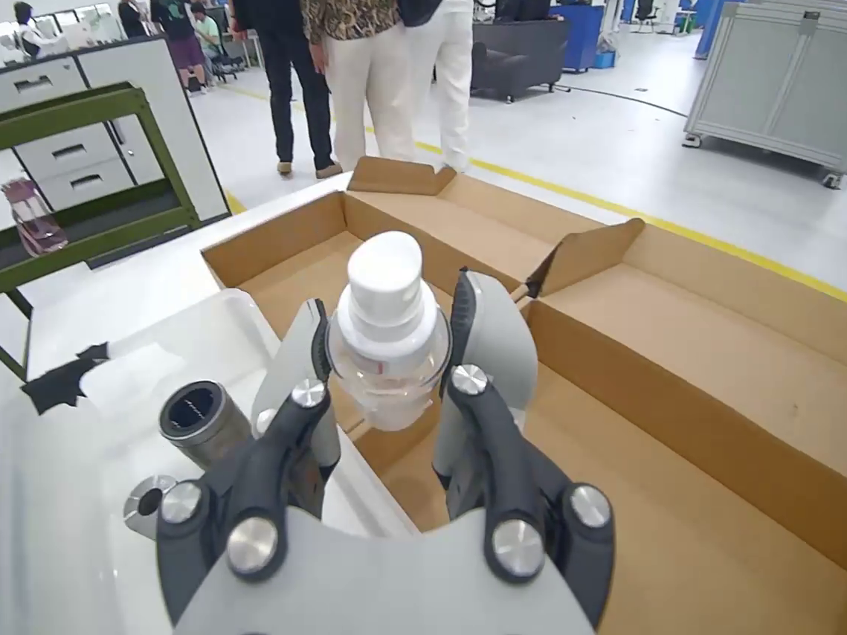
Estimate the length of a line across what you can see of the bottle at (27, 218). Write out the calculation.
True size ≈ 9.4 cm
Edges: (16, 225), (47, 208)
Size in pixels = √((47 − 16)² + (225 − 208)²) = 35 px
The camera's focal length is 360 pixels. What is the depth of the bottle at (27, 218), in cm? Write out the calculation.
Distance from the camera = focal length × true size ÷ size in pixels = 360 × 9.4 ÷ 35 = 96.7 cm
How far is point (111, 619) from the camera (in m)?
0.225
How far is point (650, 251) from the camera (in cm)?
41.4
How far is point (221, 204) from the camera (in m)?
1.954
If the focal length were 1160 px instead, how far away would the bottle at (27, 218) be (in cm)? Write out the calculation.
Distance from the camera = focal length × true size ÷ size in pixels = 1160 × 9.4 ÷ 35 = 311.5 cm
